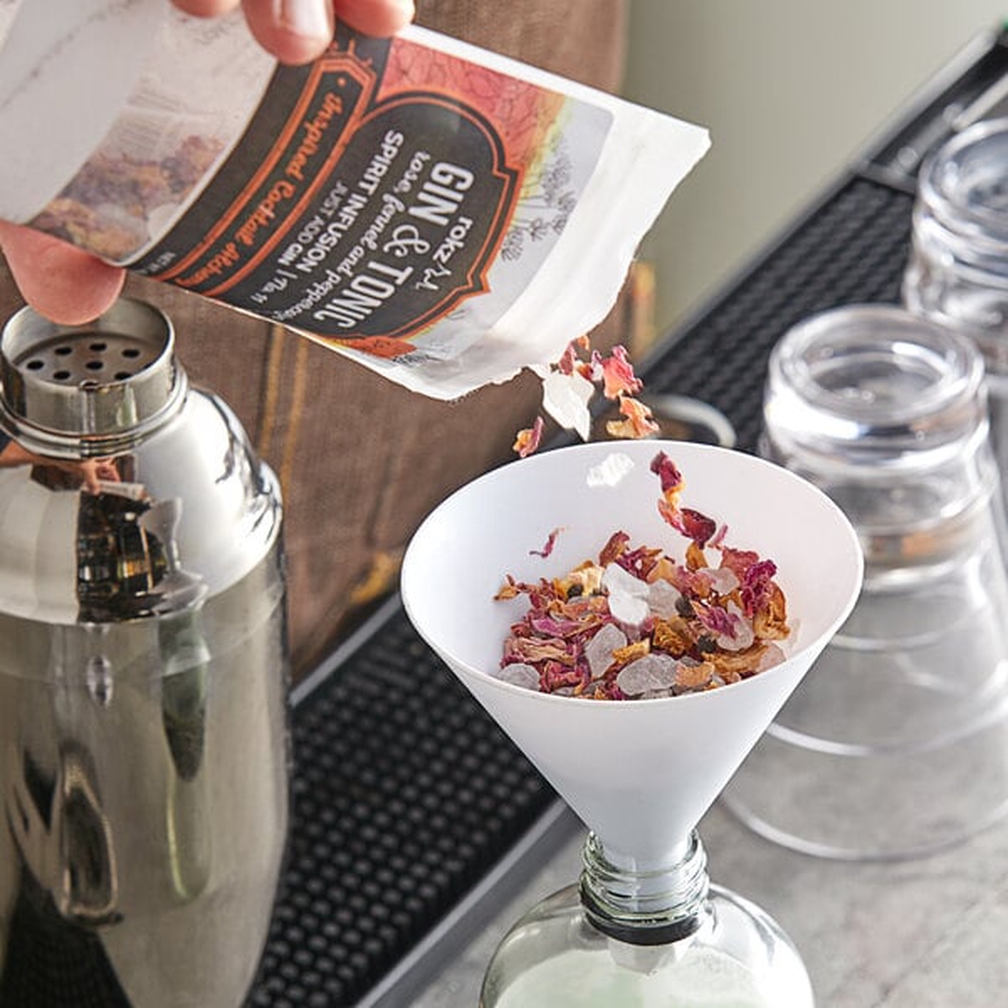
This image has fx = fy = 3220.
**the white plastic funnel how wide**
84 millimetres.

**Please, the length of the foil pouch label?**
99 millimetres.

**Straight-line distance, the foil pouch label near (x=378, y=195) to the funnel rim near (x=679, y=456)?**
86 millimetres.

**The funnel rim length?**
95 millimetres.

